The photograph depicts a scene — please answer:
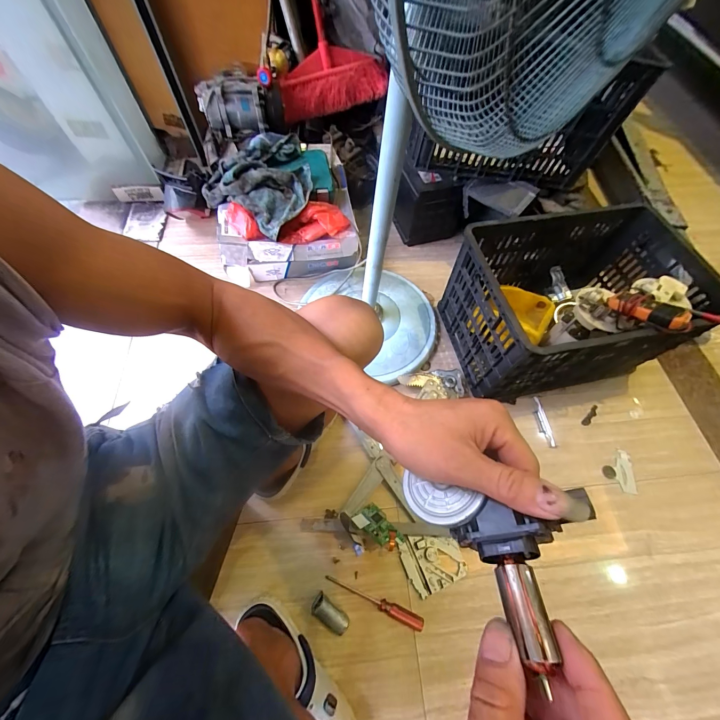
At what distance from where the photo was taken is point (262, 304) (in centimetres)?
31.4

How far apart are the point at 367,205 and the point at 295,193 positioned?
0.961ft

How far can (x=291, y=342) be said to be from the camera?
28.8 cm

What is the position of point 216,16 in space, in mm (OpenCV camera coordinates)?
(-328, -783, 708)

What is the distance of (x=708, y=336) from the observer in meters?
0.85

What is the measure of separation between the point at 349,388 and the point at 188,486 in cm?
26.5

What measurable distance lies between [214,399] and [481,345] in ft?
1.89

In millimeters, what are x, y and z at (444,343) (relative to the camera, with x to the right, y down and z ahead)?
(228, -46, 841)

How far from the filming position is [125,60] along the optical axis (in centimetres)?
80.4

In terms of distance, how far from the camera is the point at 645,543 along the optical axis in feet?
2.12

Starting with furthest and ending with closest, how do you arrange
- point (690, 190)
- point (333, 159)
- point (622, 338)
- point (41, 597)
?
point (690, 190) → point (333, 159) → point (622, 338) → point (41, 597)

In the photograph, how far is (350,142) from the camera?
36.32 inches

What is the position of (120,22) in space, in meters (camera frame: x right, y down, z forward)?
(-0.560, -0.789, 0.726)

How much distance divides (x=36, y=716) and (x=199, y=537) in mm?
170

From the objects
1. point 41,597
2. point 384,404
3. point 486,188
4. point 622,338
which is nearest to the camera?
point 384,404

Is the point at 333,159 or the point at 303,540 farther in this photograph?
the point at 333,159

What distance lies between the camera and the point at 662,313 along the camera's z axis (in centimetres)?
56.0

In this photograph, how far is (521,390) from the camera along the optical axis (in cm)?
74.8

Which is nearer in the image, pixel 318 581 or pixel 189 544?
pixel 189 544

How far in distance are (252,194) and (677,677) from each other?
1.31 m

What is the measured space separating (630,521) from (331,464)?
2.147 ft

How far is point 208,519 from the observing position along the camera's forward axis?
1.317 ft
